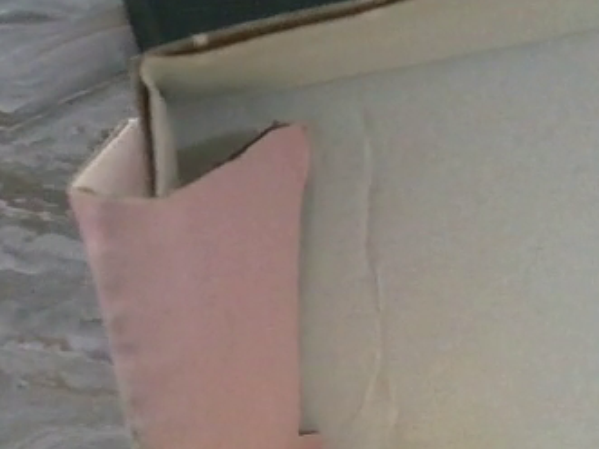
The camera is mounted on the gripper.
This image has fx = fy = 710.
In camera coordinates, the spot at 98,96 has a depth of 16.5 inches.
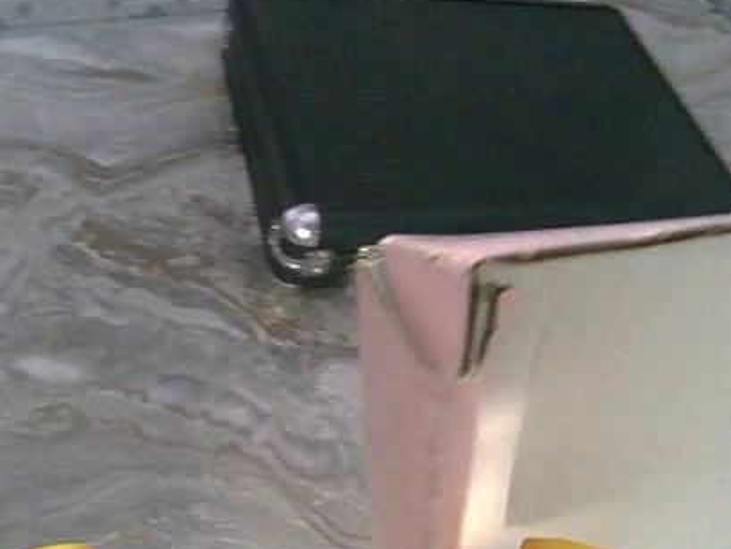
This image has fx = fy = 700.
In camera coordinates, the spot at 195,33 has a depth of 20.1 inches.
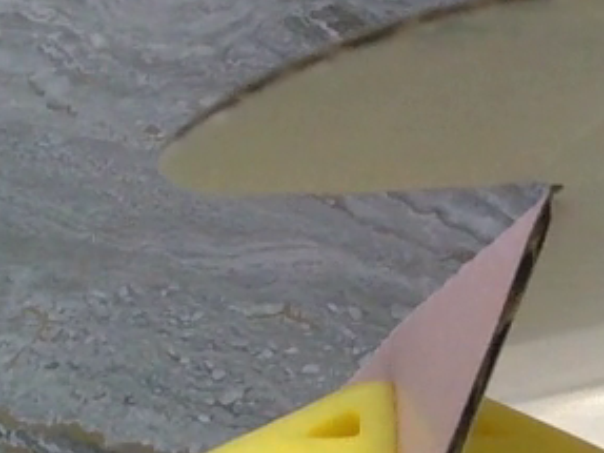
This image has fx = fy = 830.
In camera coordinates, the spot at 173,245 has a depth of 10.1 inches.
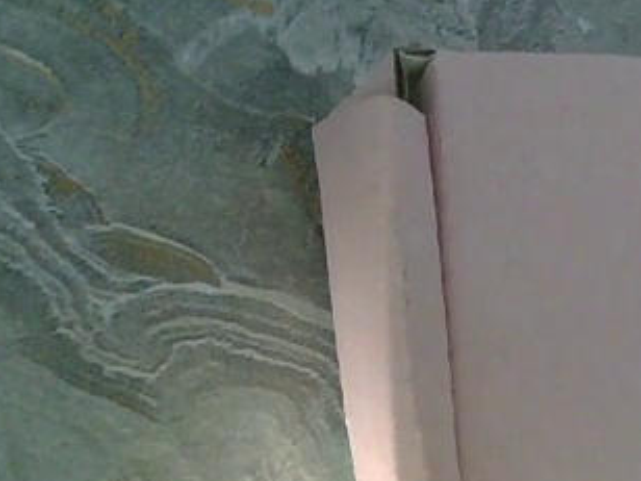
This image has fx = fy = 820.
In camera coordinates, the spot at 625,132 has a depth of 3.9 inches.
